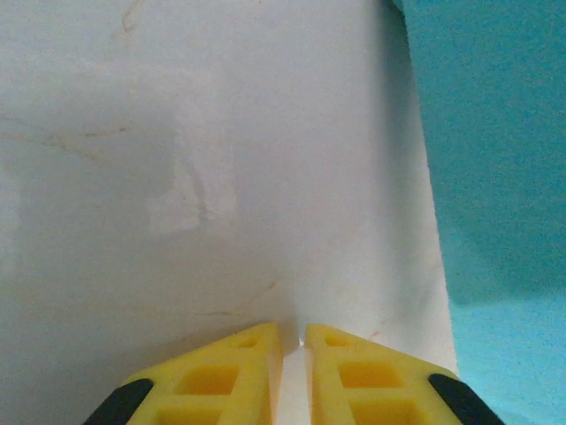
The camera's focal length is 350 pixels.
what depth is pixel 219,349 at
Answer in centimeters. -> 7.6 cm.
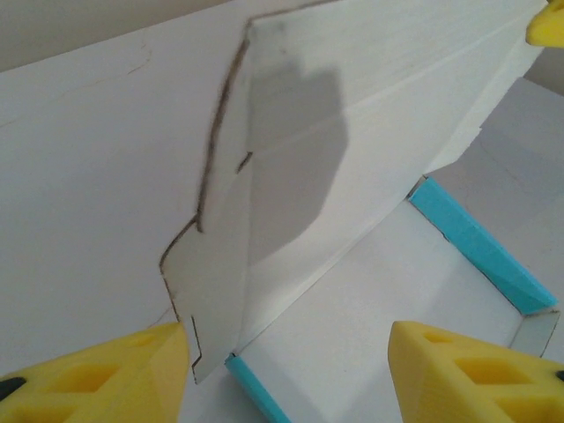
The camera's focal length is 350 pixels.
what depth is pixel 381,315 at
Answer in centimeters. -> 25.2 cm.
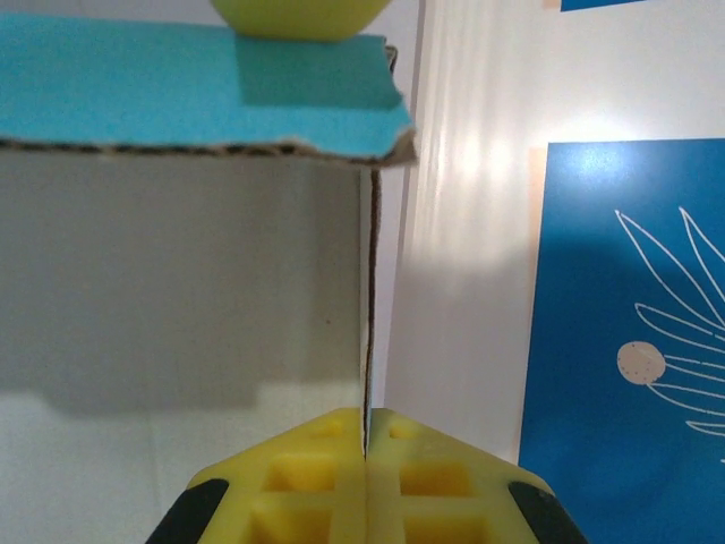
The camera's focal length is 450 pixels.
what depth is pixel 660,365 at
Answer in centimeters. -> 36.5 cm.
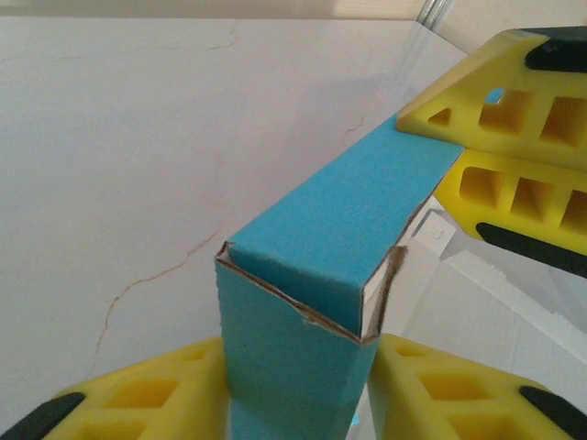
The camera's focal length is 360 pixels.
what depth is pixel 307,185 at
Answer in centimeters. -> 7.3 cm.
